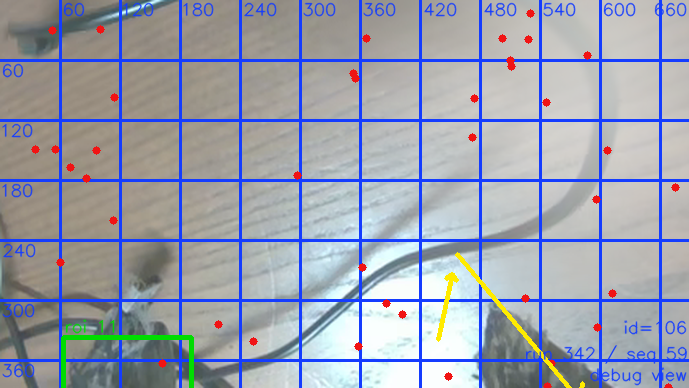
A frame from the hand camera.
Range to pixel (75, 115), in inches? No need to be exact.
7 in
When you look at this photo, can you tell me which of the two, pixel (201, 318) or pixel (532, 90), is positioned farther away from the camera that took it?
pixel (201, 318)
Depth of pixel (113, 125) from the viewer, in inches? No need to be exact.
7 in
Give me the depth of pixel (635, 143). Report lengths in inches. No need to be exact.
6 in
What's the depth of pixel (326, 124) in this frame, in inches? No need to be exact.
7 in
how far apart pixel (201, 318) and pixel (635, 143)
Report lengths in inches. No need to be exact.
6 in
